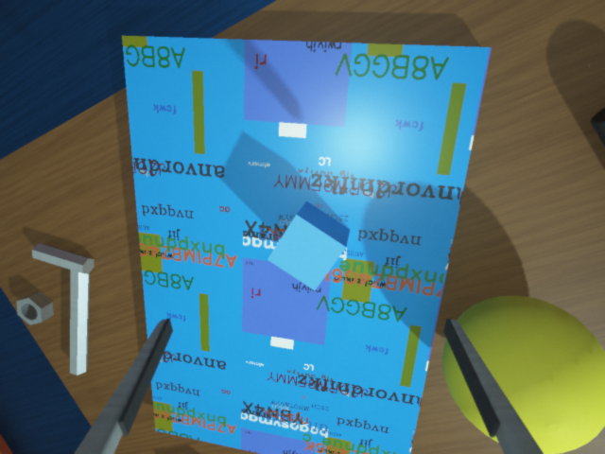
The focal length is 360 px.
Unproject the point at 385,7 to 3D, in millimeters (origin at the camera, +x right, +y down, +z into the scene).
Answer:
(32, -85, 140)

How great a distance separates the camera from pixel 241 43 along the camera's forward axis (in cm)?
14.4

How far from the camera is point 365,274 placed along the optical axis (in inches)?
6.41

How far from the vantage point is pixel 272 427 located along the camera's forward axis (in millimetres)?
199

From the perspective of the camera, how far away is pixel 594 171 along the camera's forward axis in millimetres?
143

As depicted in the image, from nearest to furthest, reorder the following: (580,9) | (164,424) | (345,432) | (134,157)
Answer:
1. (580,9)
2. (134,157)
3. (345,432)
4. (164,424)

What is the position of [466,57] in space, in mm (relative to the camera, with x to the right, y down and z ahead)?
(59, -61, 131)

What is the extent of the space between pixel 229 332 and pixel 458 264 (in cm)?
11.6

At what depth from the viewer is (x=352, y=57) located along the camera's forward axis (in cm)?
13.8

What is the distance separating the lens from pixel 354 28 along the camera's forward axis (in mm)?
144

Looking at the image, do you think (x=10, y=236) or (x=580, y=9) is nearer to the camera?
(x=580, y=9)

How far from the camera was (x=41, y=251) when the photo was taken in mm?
196

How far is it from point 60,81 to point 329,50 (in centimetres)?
13.1

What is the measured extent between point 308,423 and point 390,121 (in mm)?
158

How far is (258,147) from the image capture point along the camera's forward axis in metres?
0.155

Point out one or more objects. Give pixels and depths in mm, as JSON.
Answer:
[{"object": "ball", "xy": [535, 369], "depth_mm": 118}, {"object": "book", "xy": [240, 193], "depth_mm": 162}, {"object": "block", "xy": [310, 246], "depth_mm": 139}, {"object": "nut", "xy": [30, 312], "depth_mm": 215}, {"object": "hex key", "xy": [77, 299], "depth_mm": 200}]

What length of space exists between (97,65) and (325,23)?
10.7 cm

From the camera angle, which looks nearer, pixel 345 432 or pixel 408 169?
pixel 408 169
